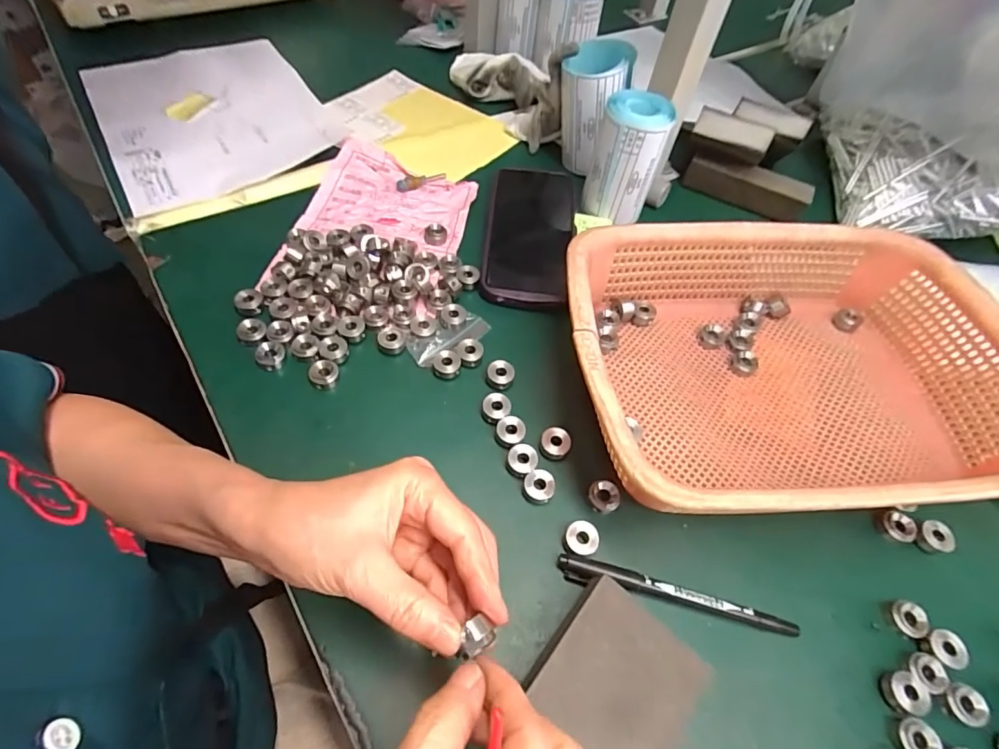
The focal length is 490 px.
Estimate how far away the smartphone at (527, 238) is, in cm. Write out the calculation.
Opposite edges: (535, 170), (521, 307)
Physical size across the line of sight ≈ 12.2 cm
Size in the image = √((535 − 521)² + (307 − 170)²) = 138 px
Distance = focal length × physical size / size in the image = 490 × 12.2 / 138 = 43.3 cm
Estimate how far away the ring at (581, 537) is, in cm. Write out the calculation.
Opposite edges: (581, 520), (581, 555)
Physical size across the line of sight ≈ 2.1 cm
Size in the image = 555 − 520 = 35 px
Distance = focal length × physical size / size in the image = 490 × 2.1 / 35 = 29.4 cm
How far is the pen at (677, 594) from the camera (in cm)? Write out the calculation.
Opposite edges: (557, 565), (795, 624)
Physical size across the line of sight ≈ 14.2 cm
Size in the image = √((795 − 557)² + (624 − 565)²) = 245 px
Distance = focal length × physical size / size in the image = 490 × 14.2 / 245 = 28.4 cm
